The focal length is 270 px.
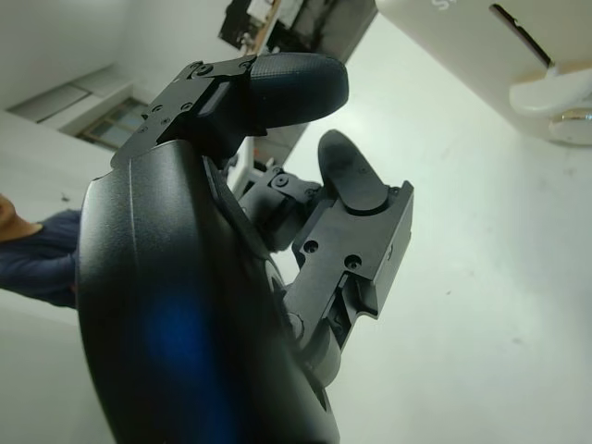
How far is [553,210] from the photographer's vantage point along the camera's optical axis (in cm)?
17.1

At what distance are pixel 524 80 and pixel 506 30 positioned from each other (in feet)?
0.109

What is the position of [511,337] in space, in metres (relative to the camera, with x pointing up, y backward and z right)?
(-0.076, -0.168, 0.138)

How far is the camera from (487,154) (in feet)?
0.732

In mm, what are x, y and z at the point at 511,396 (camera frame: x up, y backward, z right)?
(-107, -158, 131)

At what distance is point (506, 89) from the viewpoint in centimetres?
15.1

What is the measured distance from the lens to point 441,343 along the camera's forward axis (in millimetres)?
204

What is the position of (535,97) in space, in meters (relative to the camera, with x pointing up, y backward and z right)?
(0.057, -0.130, 0.119)

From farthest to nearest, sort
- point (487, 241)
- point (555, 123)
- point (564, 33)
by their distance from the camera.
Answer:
point (487, 241) > point (555, 123) > point (564, 33)

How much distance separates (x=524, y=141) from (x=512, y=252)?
0.085 m

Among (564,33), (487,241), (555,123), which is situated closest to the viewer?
(564,33)

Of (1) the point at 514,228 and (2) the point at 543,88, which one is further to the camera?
(1) the point at 514,228

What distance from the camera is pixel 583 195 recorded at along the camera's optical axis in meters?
0.158

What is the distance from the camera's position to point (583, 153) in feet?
0.541

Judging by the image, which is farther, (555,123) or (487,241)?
(487,241)

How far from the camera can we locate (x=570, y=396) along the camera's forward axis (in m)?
0.135

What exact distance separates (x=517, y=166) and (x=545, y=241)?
0.060 meters

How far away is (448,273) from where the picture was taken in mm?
218

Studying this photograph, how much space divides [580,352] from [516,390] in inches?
1.61

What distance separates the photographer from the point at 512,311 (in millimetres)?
172

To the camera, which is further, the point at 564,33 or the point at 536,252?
the point at 536,252

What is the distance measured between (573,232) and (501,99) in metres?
0.089

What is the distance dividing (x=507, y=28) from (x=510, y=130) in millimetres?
124
